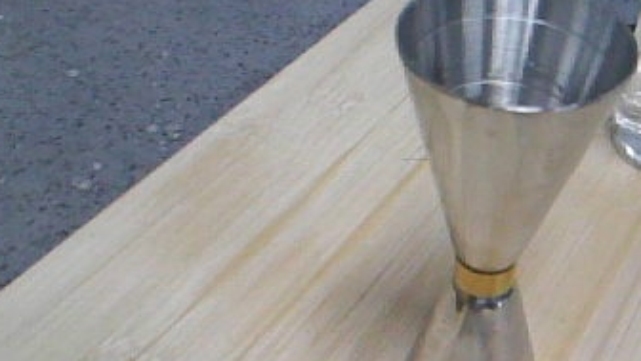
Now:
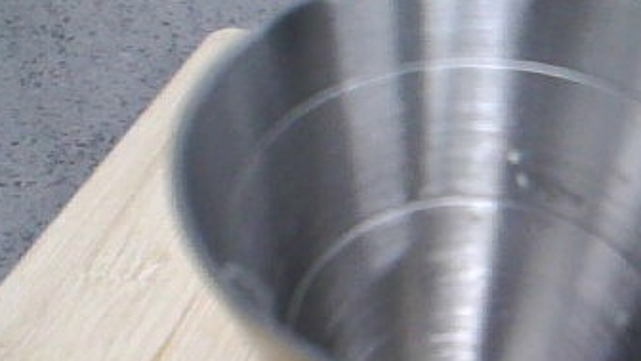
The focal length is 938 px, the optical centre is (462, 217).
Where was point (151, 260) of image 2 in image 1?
[351, 99]
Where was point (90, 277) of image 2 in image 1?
[310, 100]
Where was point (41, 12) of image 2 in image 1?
out of view
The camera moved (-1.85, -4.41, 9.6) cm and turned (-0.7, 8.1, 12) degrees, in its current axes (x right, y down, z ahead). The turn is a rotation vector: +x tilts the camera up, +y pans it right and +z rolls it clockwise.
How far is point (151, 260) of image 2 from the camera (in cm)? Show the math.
Match in image 1: (351, 99)
Lens distortion: small
With the camera's turn undone = (351, 99) rotated by (0.7, -8.1, -12) degrees = (190, 124)
Disparity in y = 124 - 260 = -136 px
Pixels from centre = 124 - 217 = -93 px
Depth = (focal length * move down - pixels from centre * move ahead) / disparity = (938 * (-4.41) - (-93) * 9.6) / (-136) = (-4136.58 - (-892.8)) / (-136) = -3243.78 / (-136) = 23.9 cm
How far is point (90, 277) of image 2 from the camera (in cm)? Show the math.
Match in image 1: (310, 100)
Lens distortion: small
With the camera's turn undone = (310, 100) rotated by (0.7, -8.1, -12) degrees = (147, 134)
Disparity in y = 134 - 277 = -143 px
Pixels from centre = 134 - 217 = -83 px
Depth = (focal length * move down - pixels from centre * move ahead) / disparity = (938 * (-4.41) - (-83) * 9.6) / (-143) = (-4136.58 - (-796.8)) / (-143) = -3339.78 / (-143) = 23.4 cm
